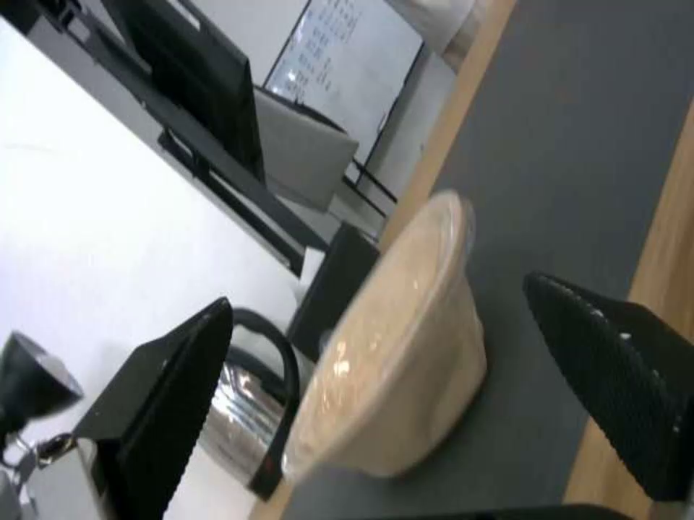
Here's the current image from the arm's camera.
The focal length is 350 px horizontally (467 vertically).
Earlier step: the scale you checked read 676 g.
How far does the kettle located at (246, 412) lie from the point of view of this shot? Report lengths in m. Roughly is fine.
0.7 metres
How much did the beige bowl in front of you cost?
I can't tell its price from the image.
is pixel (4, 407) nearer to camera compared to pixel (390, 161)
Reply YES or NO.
YES
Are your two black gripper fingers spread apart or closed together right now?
They are spread apart.
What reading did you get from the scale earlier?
676 g
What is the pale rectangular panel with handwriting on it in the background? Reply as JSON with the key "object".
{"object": "whiteboard"}
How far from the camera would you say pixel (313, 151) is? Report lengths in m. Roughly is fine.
2.0 metres
